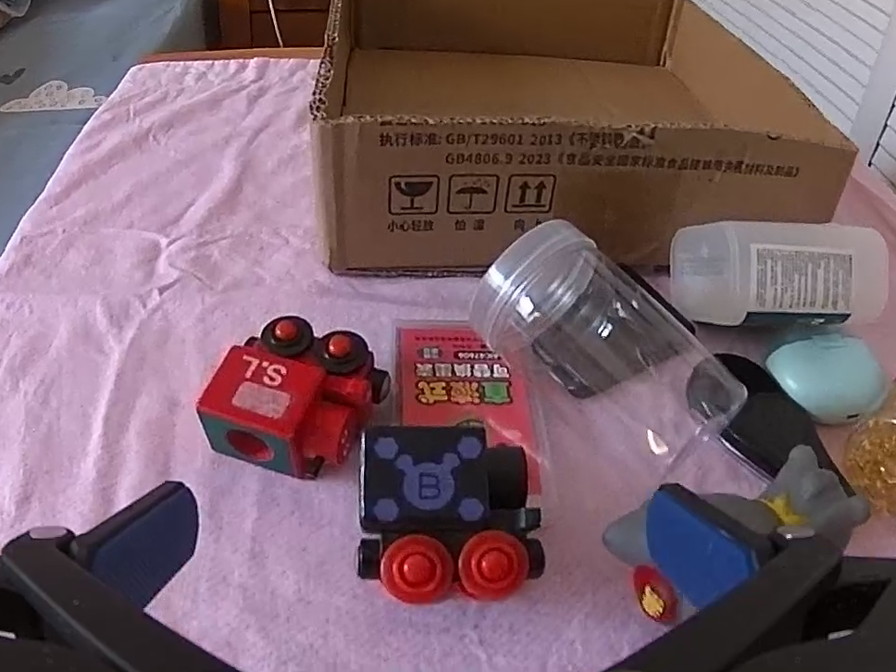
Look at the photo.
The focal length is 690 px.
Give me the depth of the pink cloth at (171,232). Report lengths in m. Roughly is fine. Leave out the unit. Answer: 0.32
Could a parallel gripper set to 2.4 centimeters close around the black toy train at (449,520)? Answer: nope
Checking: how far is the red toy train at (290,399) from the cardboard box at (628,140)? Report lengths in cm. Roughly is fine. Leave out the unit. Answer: 17
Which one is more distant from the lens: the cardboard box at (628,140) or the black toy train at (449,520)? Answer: cardboard box
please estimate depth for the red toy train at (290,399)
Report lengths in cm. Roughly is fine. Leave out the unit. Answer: 22
